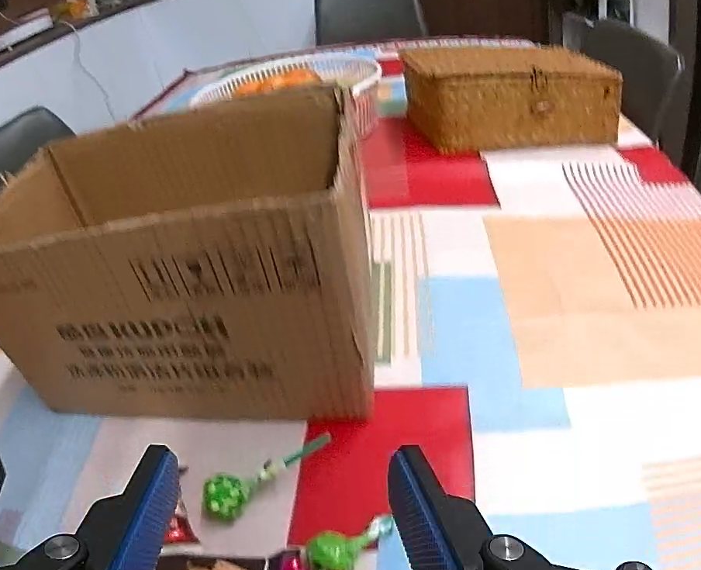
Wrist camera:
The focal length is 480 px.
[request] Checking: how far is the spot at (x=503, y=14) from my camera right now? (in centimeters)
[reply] Looks like 205.8 cm.
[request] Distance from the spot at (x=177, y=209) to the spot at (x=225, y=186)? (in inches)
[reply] Close to 1.8 in.
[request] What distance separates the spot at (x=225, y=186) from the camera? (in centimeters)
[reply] Estimated at 32.7 cm.
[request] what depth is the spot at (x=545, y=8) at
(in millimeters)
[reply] It's roughly 1904 mm from the lens.
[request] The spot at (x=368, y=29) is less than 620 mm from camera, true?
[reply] Nope.
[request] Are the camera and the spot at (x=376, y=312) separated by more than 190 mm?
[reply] Yep.
